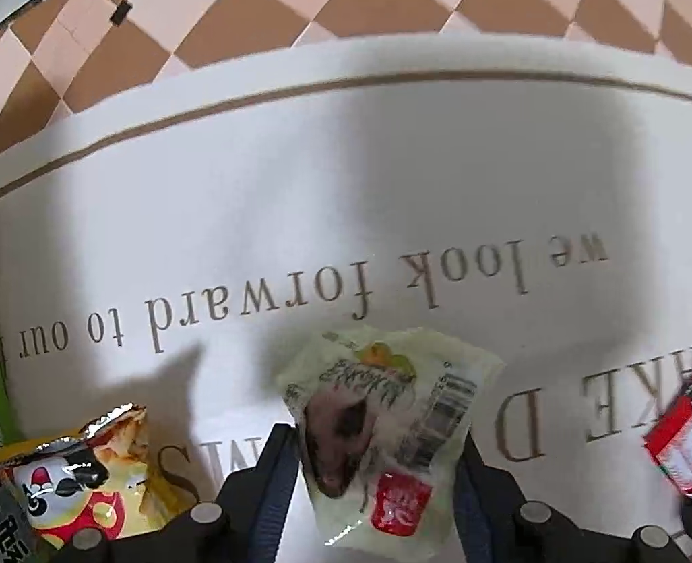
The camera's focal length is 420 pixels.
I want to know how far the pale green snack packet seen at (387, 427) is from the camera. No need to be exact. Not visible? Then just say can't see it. Approximately 10 cm.
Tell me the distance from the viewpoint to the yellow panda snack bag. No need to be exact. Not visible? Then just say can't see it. Looks like 10 cm.
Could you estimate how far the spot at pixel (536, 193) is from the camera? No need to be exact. Approximately 15 cm.
